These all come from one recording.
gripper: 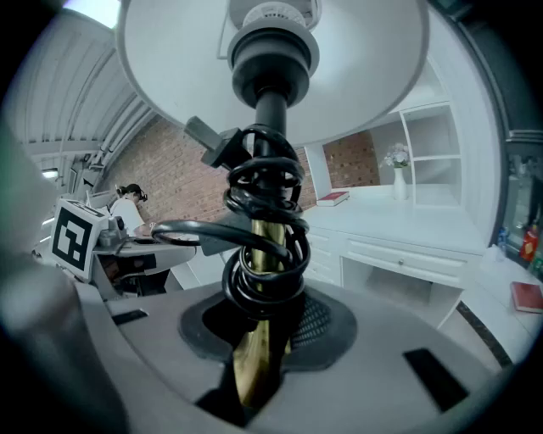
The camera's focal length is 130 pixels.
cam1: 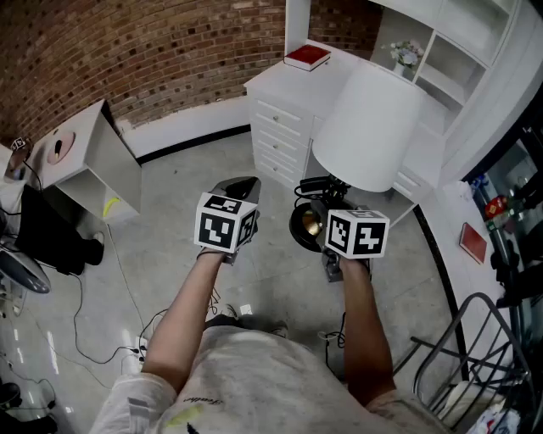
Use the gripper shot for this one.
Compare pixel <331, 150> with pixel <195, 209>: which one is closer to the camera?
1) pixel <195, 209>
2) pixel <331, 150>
2) pixel <331, 150>
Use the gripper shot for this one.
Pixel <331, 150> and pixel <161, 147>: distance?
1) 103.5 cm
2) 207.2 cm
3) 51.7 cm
2) 207.2 cm
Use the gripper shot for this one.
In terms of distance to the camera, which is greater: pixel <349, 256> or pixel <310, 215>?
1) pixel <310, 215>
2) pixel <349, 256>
1) pixel <310, 215>
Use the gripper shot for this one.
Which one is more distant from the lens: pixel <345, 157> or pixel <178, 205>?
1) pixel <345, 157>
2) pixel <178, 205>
2) pixel <178, 205>
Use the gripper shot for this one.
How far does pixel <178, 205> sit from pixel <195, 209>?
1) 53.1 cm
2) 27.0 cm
2) 27.0 cm
